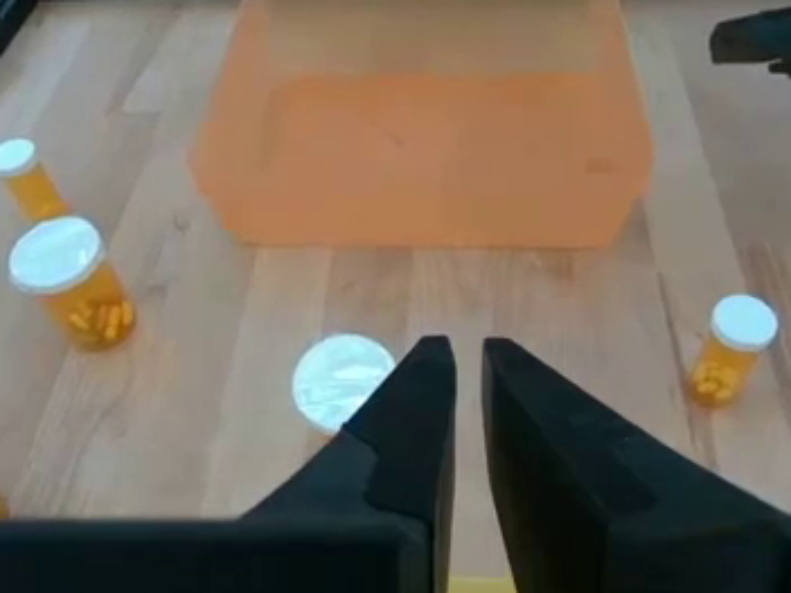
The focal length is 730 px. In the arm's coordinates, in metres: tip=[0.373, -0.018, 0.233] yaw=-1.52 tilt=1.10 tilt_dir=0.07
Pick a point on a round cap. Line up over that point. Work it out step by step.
Round cap: at (343, 366)
Going straight down, the gripper lands: below the image
Gap right in the image ≈ -0.044 m
Gap up in the image ≈ 0.113 m
Image right, in the arm's axes = (cos(yaw), sin(yaw)) = (cos(-1.52), sin(-1.52)) = (0.051, -0.999)
Image up, in the arm's axes = (-sin(yaw), cos(yaw)) = (0.999, 0.051)
Move = gap right × image right + gap up × image up = -0.044 × (0.051, -0.999) + 0.113 × (0.999, 0.051) = (0.111, 0.050) m
Target = tip + move = (0.373, -0.018) + (0.111, 0.050) = (0.484, 0.032) m
Distance to move = √(0.111² + 0.050²) = 0.122 m
Lined up before the move (within 0.02 m)? 0.122 ≥ 0.02, so no
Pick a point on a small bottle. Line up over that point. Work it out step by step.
Small bottle: at (64, 273)
Going straight down, the gripper lands: below the image
Gap right in the image ≈ -0.184 m
Gap up in the image ≈ 0.171 m
Image right, in the arm's axes = (cos(yaw), sin(yaw)) = (cos(-1.52), sin(-1.52)) = (0.051, -0.999)
Image up, in the arm's axes = (-sin(yaw), cos(yaw)) = (0.999, 0.051)
Move = gap right × image right + gap up × image up = -0.184 × (0.051, -0.999) + 0.171 × (0.999, 0.051) = (0.161, 0.193) m
Target = tip + move = (0.373, -0.018) + (0.161, 0.193) = (0.534, 0.175) m
Distance to move = √(0.161² + 0.193²) = 0.251 m
Lined up before the move (within 0.02 m)? 0.251 ≥ 0.02, so no
